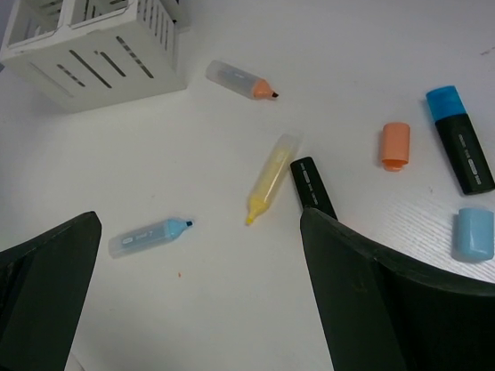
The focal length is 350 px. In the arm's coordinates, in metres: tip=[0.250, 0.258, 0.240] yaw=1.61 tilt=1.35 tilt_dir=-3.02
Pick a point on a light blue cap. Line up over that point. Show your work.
Light blue cap: at (474, 241)
Where the gripper would land: (285, 288)
Error right in the picture ~ 0.156 m
Error up in the picture ~ 0.023 m
Picture right, in the arm's axes = (cos(yaw), sin(yaw)) = (cos(1.61), sin(1.61)) = (-0.039, 0.999)
Picture up, in the arm's axes = (-sin(yaw), cos(yaw)) = (-0.999, -0.039)
Move = error right * picture right + error up * picture up = 0.156 * (-0.039, 0.999) + 0.023 * (-0.999, -0.039) = (-0.029, 0.155) m
Target = tip + move = (0.250, 0.258) + (-0.029, 0.155) = (0.221, 0.413) m
Length of the move = sqrt((-0.029)**2 + 0.155**2) = 0.158 m
Already lined up (within 0.02 m)? 0.158 >= 0.02, so no
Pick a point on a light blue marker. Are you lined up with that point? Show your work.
Light blue marker: at (166, 231)
Where the gripper would land: (285, 288)
Error right in the picture ~ -0.120 m
Error up in the picture ~ 0.064 m
Picture right, in the arm's axes = (cos(yaw), sin(yaw)) = (cos(1.61), sin(1.61)) = (-0.039, 0.999)
Picture up, in the arm's axes = (-sin(yaw), cos(yaw)) = (-0.999, -0.039)
Move = error right * picture right + error up * picture up = -0.120 * (-0.039, 0.999) + 0.064 * (-0.999, -0.039) = (-0.059, -0.122) m
Target = tip + move = (0.250, 0.258) + (-0.059, -0.122) = (0.191, 0.136) m
Length of the move = sqrt((-0.059)**2 + (-0.122)**2) = 0.136 m
Lined up (within 0.02 m)? 0.136 >= 0.02, so no
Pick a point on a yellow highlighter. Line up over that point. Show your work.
Yellow highlighter: at (272, 174)
Where the gripper would land: (285, 288)
Error right in the picture ~ 0.001 m
Error up in the picture ~ 0.110 m
Picture right, in the arm's axes = (cos(yaw), sin(yaw)) = (cos(1.61), sin(1.61)) = (-0.039, 0.999)
Picture up, in the arm's axes = (-sin(yaw), cos(yaw)) = (-0.999, -0.039)
Move = error right * picture right + error up * picture up = 0.001 * (-0.039, 0.999) + 0.110 * (-0.999, -0.039) = (-0.110, -0.003) m
Target = tip + move = (0.250, 0.258) + (-0.110, -0.003) = (0.140, 0.255) m
Length of the move = sqrt((-0.110)**2 + (-0.003)**2) = 0.110 m
Already lined up (within 0.02 m)? 0.110 >= 0.02, so no
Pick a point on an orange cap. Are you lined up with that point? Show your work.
Orange cap: at (394, 154)
Where the gripper would land: (285, 288)
Error right in the picture ~ 0.116 m
Error up in the picture ~ 0.109 m
Picture right, in the arm's axes = (cos(yaw), sin(yaw)) = (cos(1.61), sin(1.61)) = (-0.039, 0.999)
Picture up, in the arm's axes = (-sin(yaw), cos(yaw)) = (-0.999, -0.039)
Move = error right * picture right + error up * picture up = 0.116 * (-0.039, 0.999) + 0.109 * (-0.999, -0.039) = (-0.113, 0.112) m
Target = tip + move = (0.250, 0.258) + (-0.113, 0.112) = (0.137, 0.370) m
Length of the move = sqrt((-0.113)**2 + 0.112**2) = 0.159 m
Lined up (within 0.02 m)? 0.159 >= 0.02, so no
